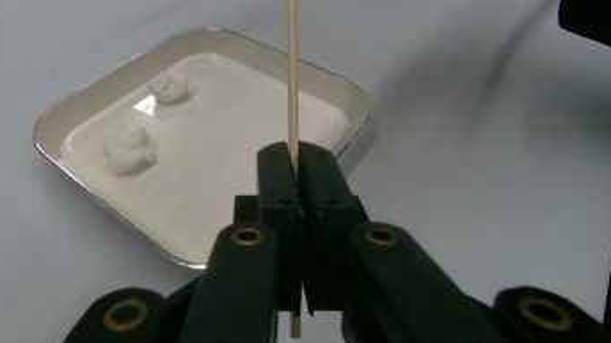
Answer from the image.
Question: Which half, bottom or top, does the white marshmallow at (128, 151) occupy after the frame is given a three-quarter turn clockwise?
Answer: bottom

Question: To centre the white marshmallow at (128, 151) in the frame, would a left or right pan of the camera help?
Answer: left

